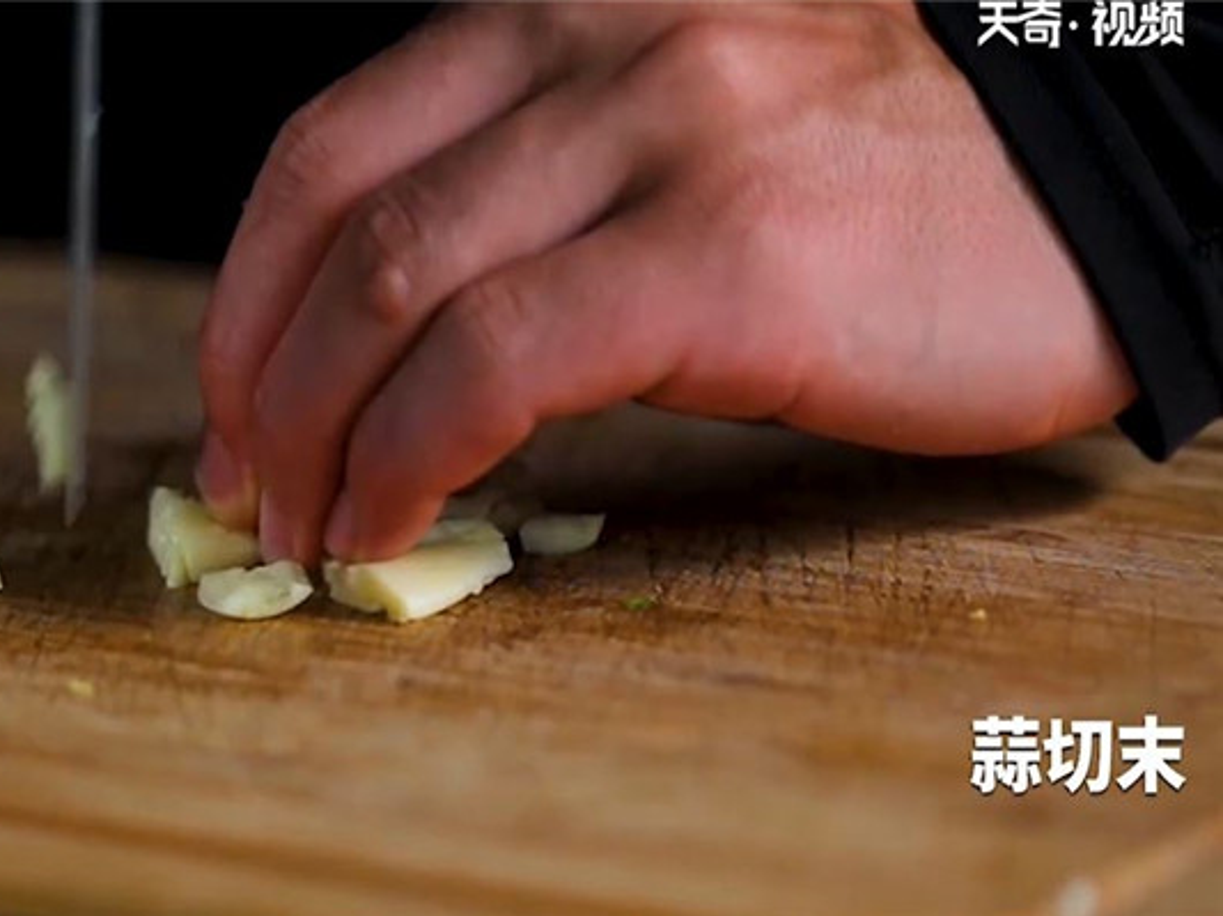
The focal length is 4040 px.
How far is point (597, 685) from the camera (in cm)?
55.9
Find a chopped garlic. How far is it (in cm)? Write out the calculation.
Position in the image: (425, 572)
Endpoints: (331, 598), (508, 547)
Apparent size = √((508 − 331)² + (598 − 547)²) = 184 px
True size ≈ 2.7 cm
Distance = focal length × true size ÷ apparent size = 4040 × 2.7 ÷ 184 = 59.3 cm
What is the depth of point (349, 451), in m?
0.590
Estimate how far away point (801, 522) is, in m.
0.625
